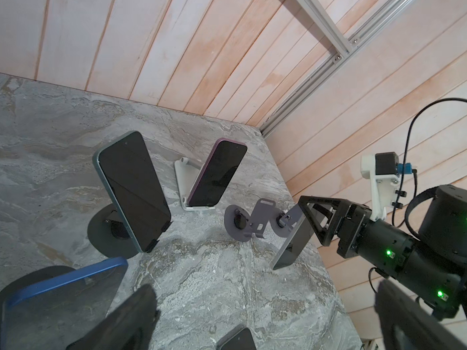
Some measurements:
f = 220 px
From the wrist camera's view, which side of the blue-cased phone at 63,299 faces toward the gripper: left or right?
a. right
b. left

a

Sweeping sideways from the photo's centre, which direction gets you to the edge without ever passing the blue-cased phone at 63,299, left or right?
a. left
b. right

b

Would the teal-edged phone at 132,188 take up less of the picture if it were relocated to the blue-cased phone at 63,299's position?
a. no
b. yes

a

